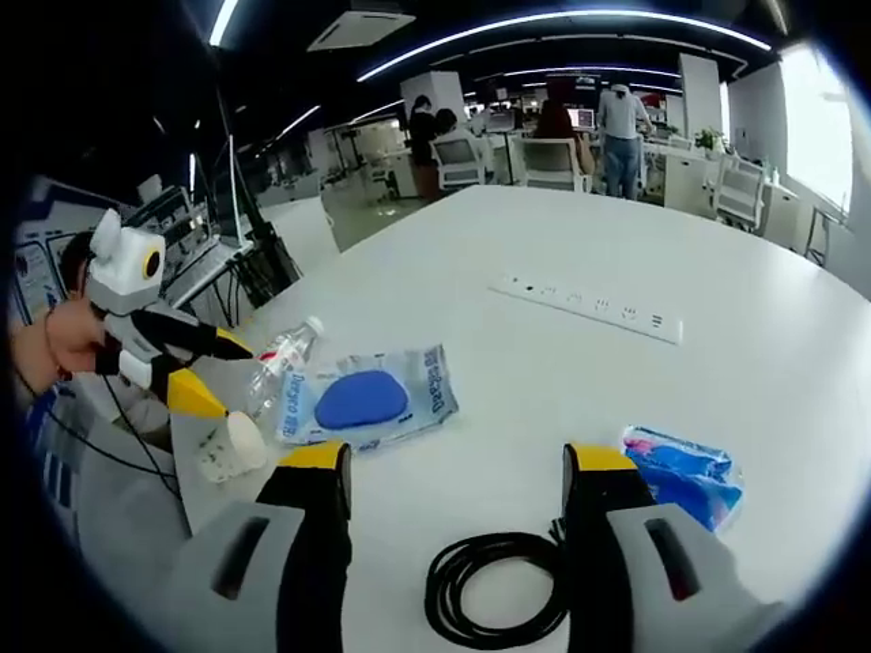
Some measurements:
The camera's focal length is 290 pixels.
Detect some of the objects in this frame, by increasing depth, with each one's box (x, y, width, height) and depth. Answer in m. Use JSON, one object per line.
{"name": "white cup", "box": [197, 412, 71, 71], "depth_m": 0.214}
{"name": "blue wet wipes pack", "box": [276, 346, 183, 104], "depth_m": 0.297}
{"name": "blue tissue packet", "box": [314, 370, 94, 60], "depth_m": 0.301}
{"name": "white power strip", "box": [489, 275, 194, 69], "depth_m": 0.333}
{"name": "clear plastic bottle", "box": [246, 316, 78, 117], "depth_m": 0.342}
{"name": "white office chair", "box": [517, 139, 75, 54], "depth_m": 1.791}
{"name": "computer monitor", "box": [568, 109, 27, 22], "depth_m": 2.299}
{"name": "white office chair", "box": [431, 132, 55, 58], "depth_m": 2.509}

